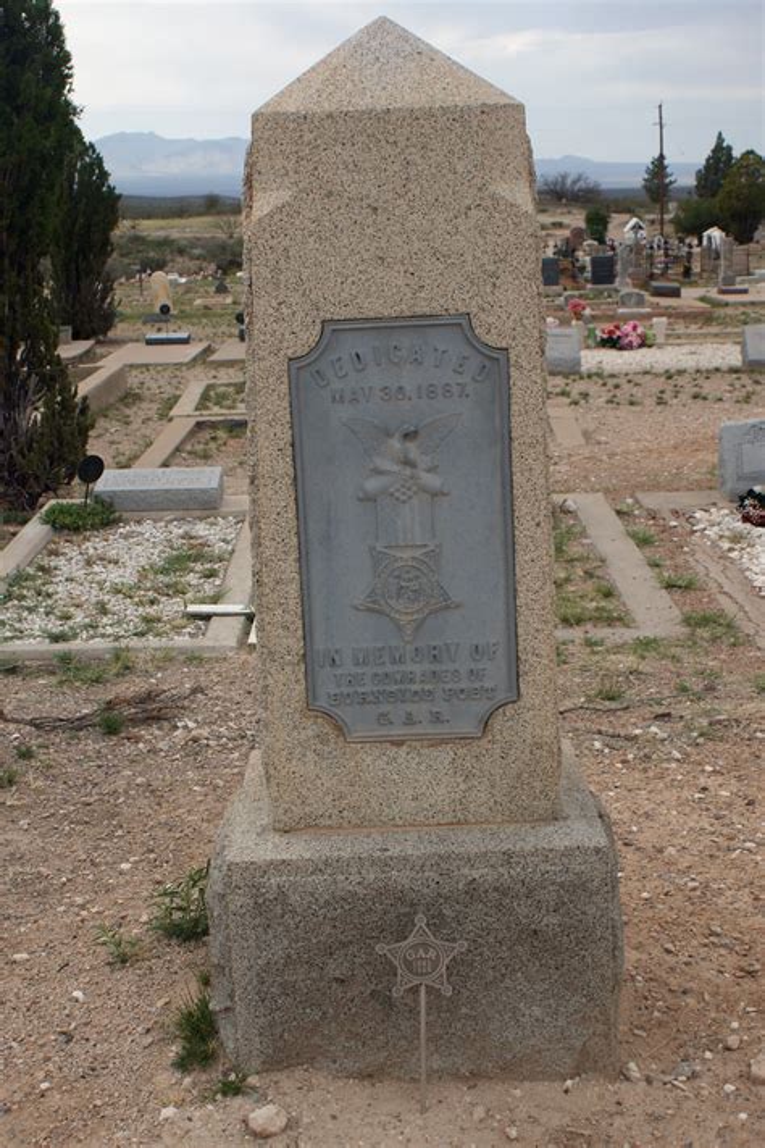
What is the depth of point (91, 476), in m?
9.88
